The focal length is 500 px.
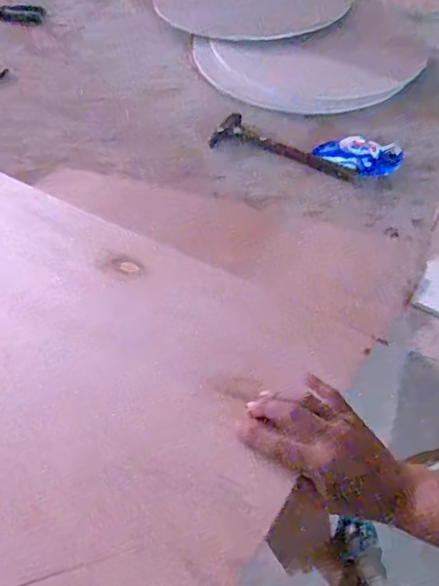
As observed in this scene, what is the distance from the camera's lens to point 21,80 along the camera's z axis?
0.98m

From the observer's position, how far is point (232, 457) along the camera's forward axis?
464mm

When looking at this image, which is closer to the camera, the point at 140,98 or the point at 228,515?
the point at 228,515

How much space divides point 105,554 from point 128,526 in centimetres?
2.9

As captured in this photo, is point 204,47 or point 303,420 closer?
point 303,420

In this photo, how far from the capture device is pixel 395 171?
0.84 meters

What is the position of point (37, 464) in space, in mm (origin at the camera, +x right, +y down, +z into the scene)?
(-165, 155, 449)

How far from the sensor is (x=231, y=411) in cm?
49.9

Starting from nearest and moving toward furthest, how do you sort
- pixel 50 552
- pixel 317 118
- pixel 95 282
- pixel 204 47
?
pixel 50 552 → pixel 95 282 → pixel 317 118 → pixel 204 47

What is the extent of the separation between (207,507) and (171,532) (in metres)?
0.04

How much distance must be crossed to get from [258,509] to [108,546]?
129 mm

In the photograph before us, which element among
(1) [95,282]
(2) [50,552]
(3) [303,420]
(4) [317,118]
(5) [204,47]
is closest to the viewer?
(2) [50,552]

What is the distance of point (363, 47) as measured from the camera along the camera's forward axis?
905mm

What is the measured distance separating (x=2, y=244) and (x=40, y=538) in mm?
403

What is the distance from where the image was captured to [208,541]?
0.41m

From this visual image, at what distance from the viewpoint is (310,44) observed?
95.3cm

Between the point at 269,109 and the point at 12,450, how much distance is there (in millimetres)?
721

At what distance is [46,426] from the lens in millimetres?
485

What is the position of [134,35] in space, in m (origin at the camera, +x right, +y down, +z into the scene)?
(-0.170, -0.512, 1.014)

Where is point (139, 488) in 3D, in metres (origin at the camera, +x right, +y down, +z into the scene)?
(-0.073, 0.178, 0.450)

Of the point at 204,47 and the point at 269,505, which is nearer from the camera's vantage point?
the point at 269,505

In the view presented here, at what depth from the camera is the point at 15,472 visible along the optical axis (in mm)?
436

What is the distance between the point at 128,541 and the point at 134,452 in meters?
0.08
